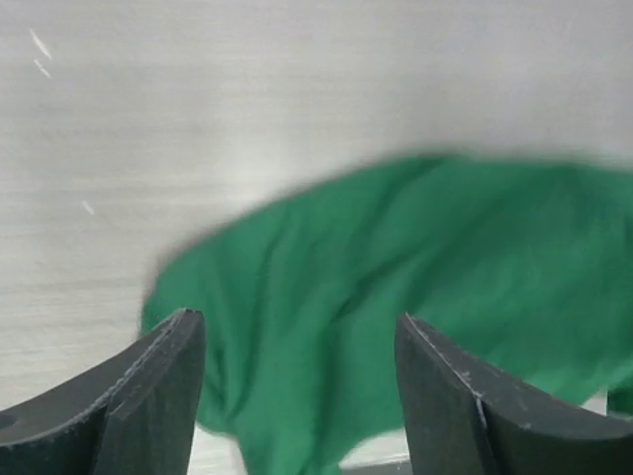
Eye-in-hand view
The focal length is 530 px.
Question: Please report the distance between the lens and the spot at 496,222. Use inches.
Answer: 17.3 inches

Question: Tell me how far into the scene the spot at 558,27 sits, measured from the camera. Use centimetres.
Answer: 48.1 centimetres

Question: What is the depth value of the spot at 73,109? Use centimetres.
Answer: 38.1 centimetres

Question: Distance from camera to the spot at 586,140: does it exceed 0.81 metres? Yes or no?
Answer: No

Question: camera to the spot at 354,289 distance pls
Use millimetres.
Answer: 428 millimetres

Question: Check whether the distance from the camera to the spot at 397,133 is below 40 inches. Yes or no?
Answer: Yes

